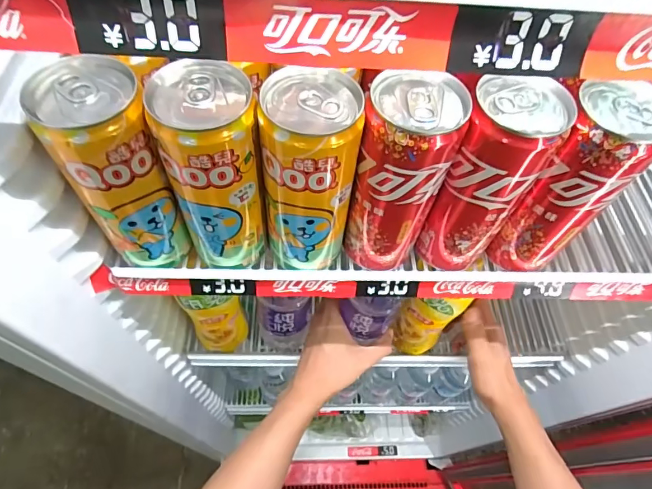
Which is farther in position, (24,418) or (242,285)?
(24,418)

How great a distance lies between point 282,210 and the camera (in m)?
0.27

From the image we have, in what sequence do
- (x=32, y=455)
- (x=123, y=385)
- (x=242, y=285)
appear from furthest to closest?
(x=32, y=455) → (x=123, y=385) → (x=242, y=285)

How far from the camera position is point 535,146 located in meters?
0.23

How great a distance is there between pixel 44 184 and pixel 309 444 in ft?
3.36

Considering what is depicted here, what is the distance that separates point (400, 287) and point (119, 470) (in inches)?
59.19

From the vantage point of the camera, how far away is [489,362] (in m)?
0.46

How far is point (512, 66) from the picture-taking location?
5.96 inches

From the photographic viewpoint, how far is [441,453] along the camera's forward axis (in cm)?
110.4

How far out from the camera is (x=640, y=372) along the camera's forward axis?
47.1 centimetres

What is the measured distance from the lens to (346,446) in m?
1.09

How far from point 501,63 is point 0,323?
0.890ft

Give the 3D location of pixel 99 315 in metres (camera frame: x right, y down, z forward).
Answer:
(-0.178, 0.056, 0.333)

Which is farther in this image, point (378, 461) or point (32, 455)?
point (32, 455)

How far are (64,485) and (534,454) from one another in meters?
1.54

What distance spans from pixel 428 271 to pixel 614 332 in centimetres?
30.2

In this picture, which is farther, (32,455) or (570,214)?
(32,455)

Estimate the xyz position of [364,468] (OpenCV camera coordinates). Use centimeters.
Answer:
(10.6, 61.6, 116.0)

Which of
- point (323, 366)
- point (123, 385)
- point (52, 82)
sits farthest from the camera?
point (323, 366)

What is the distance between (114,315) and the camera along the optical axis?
1.175 ft

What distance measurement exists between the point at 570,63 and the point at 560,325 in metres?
0.53

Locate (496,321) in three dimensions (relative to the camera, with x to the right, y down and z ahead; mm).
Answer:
(199, 91, 493)

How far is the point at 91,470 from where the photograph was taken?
1410mm
